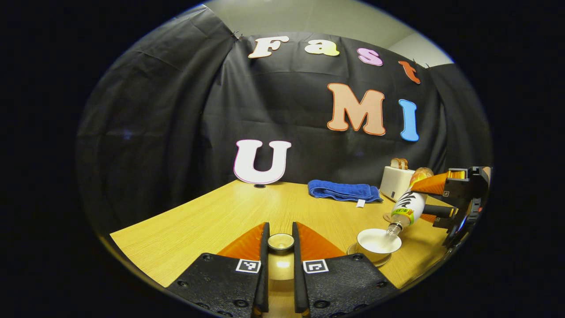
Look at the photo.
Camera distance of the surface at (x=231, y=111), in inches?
~33.1 in.
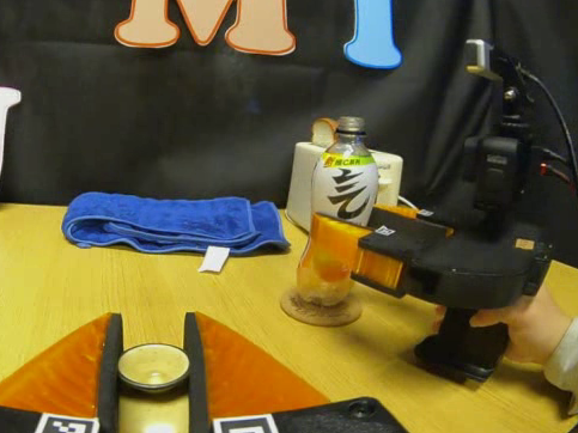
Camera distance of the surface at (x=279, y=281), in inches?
~19.8 in.
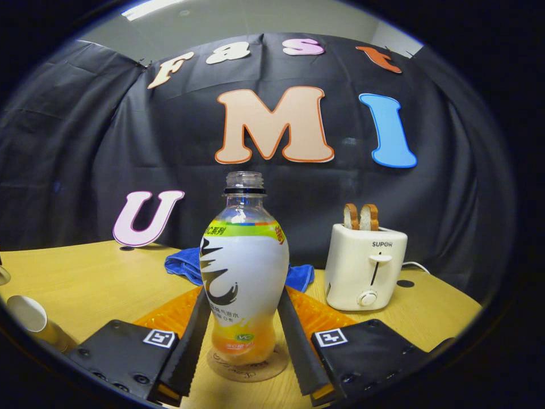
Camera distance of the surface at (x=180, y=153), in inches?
~26.5 in.
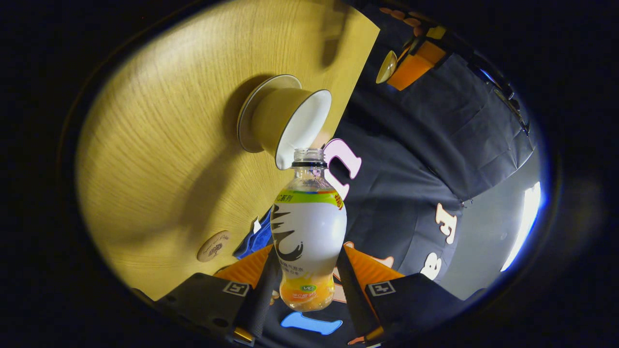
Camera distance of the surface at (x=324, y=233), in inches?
~4.3 in.
